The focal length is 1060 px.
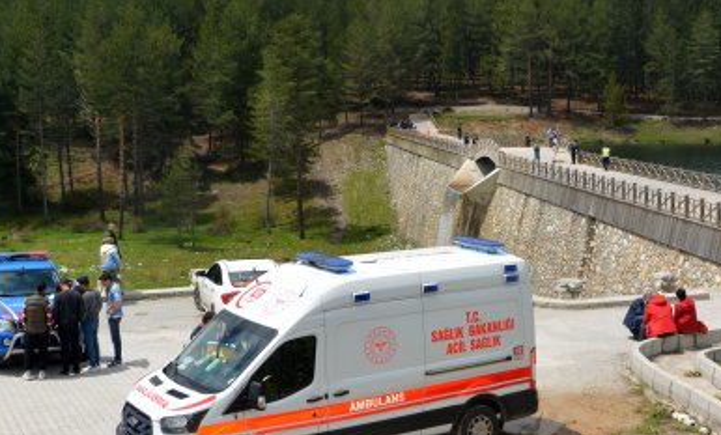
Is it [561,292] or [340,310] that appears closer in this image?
[340,310]

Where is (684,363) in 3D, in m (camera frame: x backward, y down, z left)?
(-18.00, 2.46, -5.48)

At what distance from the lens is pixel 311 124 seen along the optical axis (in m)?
64.3

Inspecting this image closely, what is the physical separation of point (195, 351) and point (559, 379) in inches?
270

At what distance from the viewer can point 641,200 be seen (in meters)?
38.8

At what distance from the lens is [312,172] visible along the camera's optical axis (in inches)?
2920

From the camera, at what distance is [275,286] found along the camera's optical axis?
13.6 m

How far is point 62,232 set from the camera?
63331mm

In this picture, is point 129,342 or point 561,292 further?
point 561,292

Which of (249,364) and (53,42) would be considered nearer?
(249,364)

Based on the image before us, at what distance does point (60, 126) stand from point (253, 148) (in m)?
13.7

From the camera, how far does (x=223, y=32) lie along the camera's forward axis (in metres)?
76.0

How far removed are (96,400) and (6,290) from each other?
13.7ft

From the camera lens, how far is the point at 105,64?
64.7 m

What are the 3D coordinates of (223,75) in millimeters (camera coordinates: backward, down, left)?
(-72312, -9739, 9423)

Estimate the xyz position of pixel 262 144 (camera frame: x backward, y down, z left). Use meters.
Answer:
(-63.18, -4.36, 5.88)

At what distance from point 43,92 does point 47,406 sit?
54072 mm

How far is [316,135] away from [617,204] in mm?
32306

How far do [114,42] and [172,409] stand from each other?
185 ft

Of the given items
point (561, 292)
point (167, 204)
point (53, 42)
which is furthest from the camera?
point (53, 42)

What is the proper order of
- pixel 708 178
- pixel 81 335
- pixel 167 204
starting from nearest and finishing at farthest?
pixel 81 335
pixel 708 178
pixel 167 204

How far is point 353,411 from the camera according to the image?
13096mm

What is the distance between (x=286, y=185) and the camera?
65.5 meters
